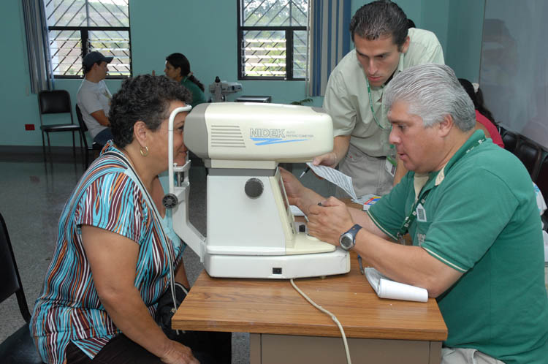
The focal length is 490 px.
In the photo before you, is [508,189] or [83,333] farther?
[83,333]

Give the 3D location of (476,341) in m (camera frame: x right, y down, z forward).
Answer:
(0.49, 0.38, 1.18)

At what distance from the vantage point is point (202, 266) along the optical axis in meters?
3.12

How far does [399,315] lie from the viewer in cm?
107

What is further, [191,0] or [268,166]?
[191,0]

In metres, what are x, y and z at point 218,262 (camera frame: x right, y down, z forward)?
(-0.14, 0.20, 1.21)

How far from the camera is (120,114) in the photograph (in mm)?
1400

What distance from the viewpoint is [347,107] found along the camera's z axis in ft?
7.21

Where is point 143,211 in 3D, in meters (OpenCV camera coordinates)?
(-0.35, 0.08, 1.31)

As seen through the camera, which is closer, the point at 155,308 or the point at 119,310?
the point at 119,310

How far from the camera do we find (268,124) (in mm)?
1118

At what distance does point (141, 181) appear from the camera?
140 centimetres

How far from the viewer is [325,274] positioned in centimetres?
123

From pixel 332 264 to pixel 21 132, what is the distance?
7.12m

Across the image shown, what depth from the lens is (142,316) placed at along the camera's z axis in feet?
4.25

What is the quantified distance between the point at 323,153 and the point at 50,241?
9.99 feet

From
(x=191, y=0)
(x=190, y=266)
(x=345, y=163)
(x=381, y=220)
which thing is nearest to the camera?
(x=381, y=220)

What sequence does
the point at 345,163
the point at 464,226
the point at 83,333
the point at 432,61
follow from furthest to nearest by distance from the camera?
1. the point at 345,163
2. the point at 432,61
3. the point at 83,333
4. the point at 464,226

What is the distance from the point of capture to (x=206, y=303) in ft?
3.68

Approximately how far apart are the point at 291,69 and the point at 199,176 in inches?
80.6

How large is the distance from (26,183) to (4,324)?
3.37m

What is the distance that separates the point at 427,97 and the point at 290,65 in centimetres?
572

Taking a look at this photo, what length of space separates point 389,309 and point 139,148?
821mm
